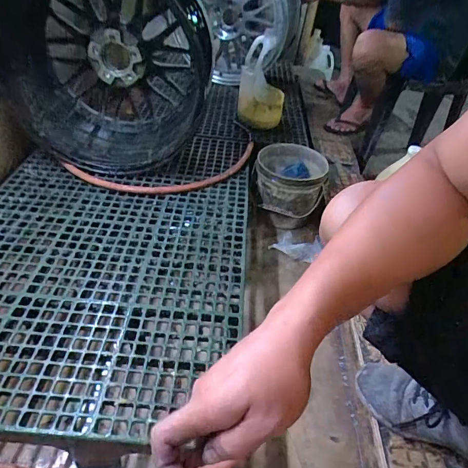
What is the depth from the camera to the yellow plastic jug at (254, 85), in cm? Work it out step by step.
Opposite edges: (268, 32), (256, 128)
Actual span across the view ≈ 32.6 cm
Apparent span = √((268 − 256)² + (128 − 32)²) = 97 px
Focal length ≈ 370 px
Distance = focal length × actual span / apparent span = 370 × 32.6 / 97 = 124.4 cm
